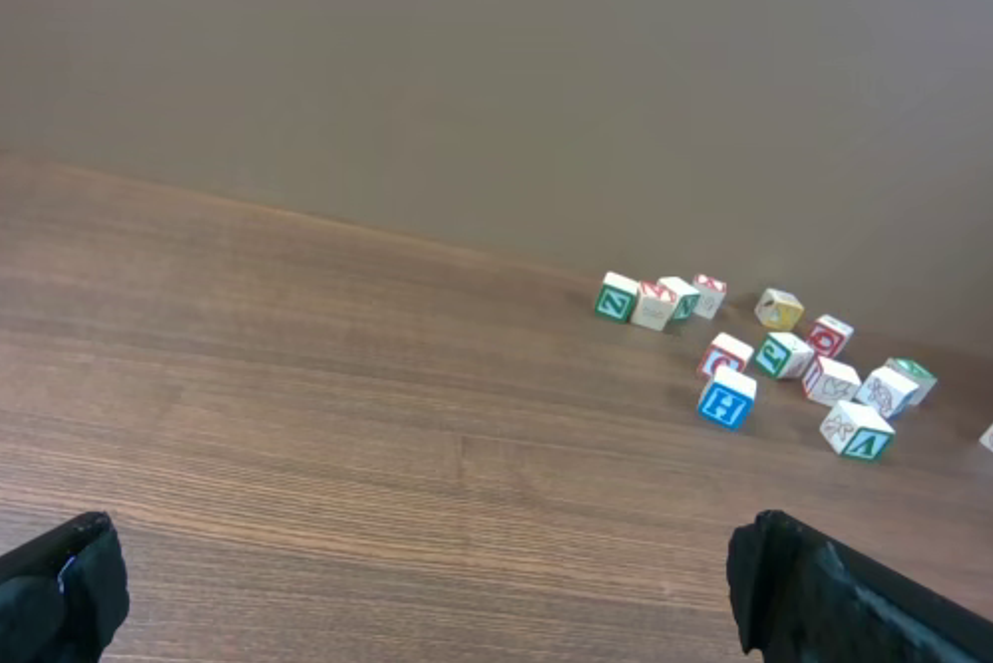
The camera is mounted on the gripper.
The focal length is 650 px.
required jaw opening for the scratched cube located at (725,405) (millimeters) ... 35
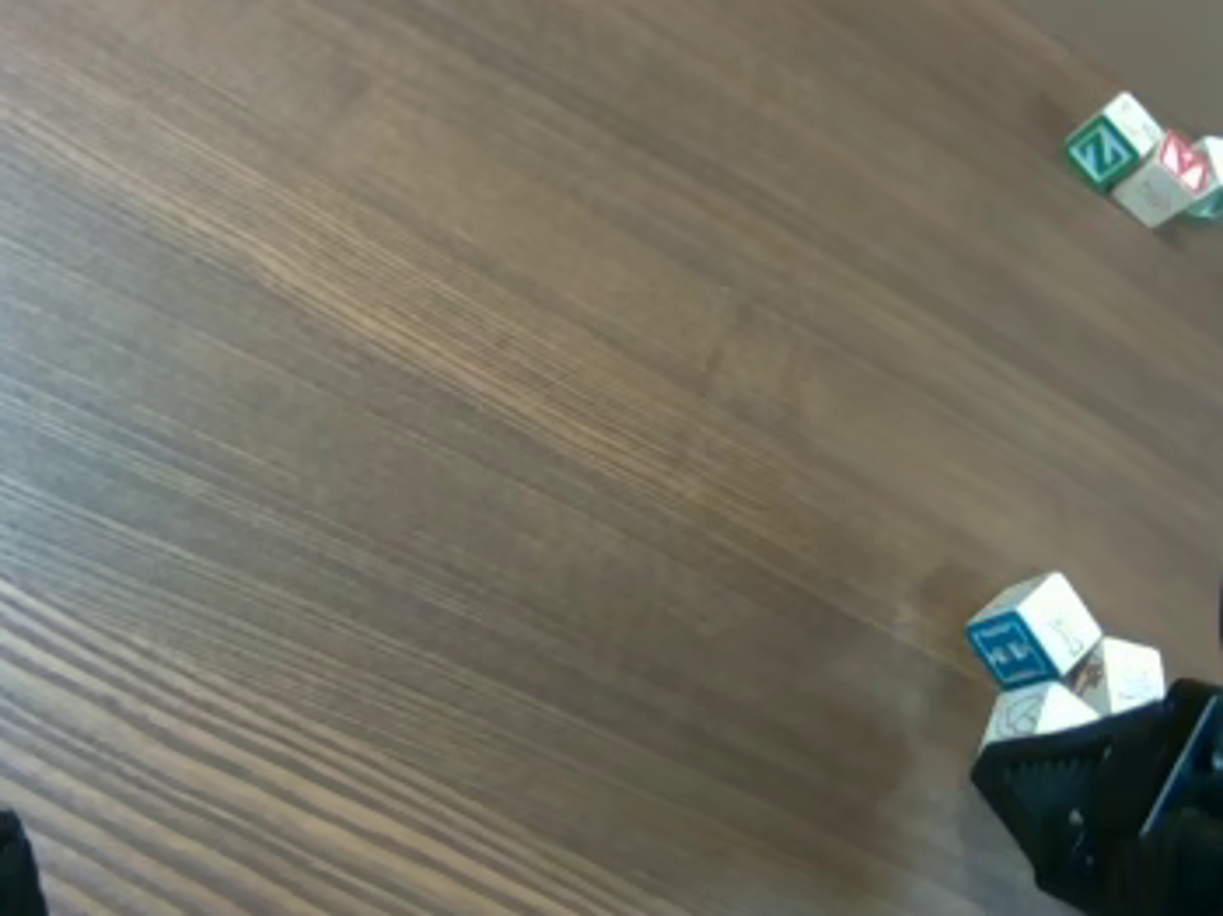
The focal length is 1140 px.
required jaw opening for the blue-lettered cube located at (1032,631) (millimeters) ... 40
